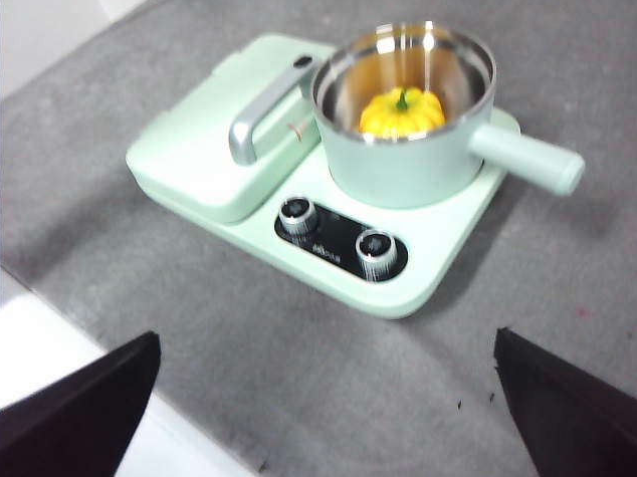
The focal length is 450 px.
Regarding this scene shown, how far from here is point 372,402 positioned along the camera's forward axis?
370 mm

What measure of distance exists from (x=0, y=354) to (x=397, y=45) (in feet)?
1.66

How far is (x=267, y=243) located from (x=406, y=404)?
18.3cm

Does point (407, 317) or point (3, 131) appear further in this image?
point (3, 131)

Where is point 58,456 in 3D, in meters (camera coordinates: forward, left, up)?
(0.085, 0.048, -0.041)

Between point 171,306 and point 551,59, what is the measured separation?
551 millimetres

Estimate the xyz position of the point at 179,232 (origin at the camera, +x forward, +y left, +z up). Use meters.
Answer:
(0.527, 0.160, 0.007)

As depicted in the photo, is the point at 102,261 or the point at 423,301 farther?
the point at 102,261

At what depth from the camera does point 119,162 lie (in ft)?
2.06

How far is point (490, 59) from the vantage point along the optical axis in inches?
14.30

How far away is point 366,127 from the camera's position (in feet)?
1.39

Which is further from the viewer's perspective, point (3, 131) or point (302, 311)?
point (3, 131)

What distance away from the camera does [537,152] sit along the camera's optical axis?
0.34 metres

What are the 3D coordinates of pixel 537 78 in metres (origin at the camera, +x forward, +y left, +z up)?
(0.563, -0.273, 0.200)

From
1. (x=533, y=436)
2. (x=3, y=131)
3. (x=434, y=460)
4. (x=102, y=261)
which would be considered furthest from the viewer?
(x=3, y=131)

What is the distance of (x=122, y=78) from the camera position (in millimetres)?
763

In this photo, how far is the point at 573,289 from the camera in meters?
0.39

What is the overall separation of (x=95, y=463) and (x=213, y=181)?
358mm

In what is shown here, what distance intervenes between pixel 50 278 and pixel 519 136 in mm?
507

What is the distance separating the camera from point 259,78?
1.709 feet

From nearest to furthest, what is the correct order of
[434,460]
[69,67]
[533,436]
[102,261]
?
[533,436], [434,460], [102,261], [69,67]

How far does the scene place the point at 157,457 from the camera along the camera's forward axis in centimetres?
37.9

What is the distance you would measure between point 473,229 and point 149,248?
355mm
